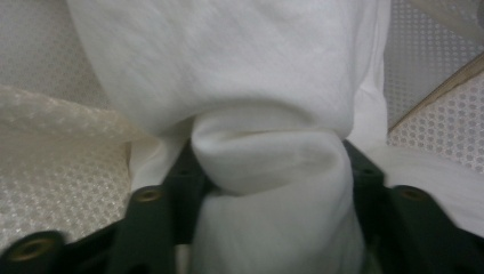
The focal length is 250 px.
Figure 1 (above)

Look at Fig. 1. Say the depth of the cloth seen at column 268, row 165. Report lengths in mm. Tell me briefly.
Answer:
About 76 mm from the camera.
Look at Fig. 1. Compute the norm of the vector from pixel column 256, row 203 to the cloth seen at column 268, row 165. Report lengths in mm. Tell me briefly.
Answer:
~12 mm
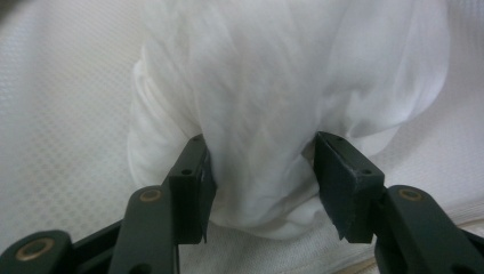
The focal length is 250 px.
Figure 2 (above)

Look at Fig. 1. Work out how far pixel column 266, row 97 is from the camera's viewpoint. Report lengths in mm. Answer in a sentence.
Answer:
It's roughly 77 mm from the lens.
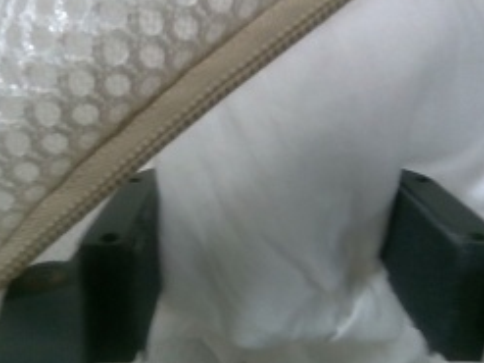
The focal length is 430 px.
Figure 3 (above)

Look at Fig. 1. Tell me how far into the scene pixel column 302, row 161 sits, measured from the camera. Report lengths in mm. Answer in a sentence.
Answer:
That's 75 mm.
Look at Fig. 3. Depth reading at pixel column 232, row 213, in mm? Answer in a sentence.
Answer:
The depth is 90 mm.
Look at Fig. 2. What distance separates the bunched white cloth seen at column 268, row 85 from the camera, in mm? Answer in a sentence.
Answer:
I'd say 84 mm.
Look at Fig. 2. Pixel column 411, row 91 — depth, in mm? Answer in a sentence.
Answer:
The depth is 113 mm.
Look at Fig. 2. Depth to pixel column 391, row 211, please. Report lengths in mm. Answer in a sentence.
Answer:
It's roughly 61 mm from the lens.
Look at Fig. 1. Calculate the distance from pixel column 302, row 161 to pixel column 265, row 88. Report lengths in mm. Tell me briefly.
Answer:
Straight line: 25 mm.
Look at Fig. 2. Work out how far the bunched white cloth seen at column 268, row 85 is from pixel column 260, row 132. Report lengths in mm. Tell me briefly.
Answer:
17 mm
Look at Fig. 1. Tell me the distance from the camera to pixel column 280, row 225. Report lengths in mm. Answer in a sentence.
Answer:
I'd say 68 mm.
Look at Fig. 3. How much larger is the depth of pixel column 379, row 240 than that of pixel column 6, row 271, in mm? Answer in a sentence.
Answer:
Pixel column 379, row 240 sits 30 mm further back.
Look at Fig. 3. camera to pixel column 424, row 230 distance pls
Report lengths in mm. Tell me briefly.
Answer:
79 mm, roughly.
